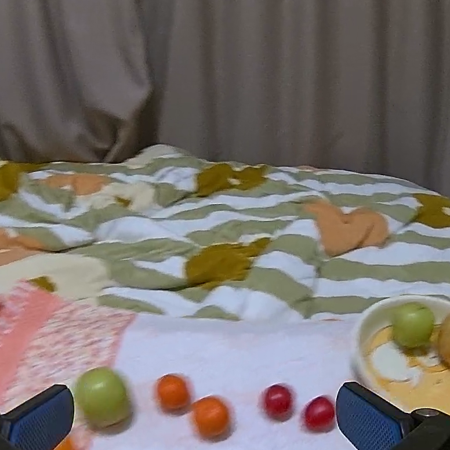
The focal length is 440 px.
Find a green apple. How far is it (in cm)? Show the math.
Location: (100, 392)
Edges: (92, 368), (111, 425)
Apparent size = √((111 − 92)² + (425 − 368)²) = 60 px
Actual size ≈ 5.4 cm
Depth = focal length × actual size / apparent size = 440 × 5.4 / 60 = 39.6 cm
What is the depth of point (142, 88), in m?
1.26
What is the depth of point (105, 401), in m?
0.37
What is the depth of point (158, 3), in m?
1.17
